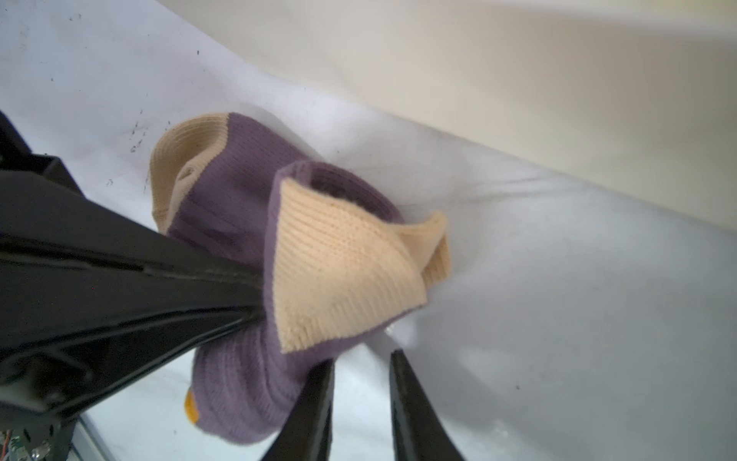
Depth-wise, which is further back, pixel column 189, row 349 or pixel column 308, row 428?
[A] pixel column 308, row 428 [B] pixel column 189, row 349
B
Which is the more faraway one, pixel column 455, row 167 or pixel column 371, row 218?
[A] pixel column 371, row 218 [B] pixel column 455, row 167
B
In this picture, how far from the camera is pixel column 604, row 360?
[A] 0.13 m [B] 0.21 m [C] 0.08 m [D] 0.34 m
C
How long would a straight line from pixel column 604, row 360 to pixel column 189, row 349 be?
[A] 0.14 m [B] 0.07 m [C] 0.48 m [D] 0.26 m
A
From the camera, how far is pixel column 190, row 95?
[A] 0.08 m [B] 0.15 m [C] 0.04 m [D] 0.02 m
B
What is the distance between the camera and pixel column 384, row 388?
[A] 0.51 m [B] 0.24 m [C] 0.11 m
C
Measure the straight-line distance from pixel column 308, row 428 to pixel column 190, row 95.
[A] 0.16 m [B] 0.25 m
A
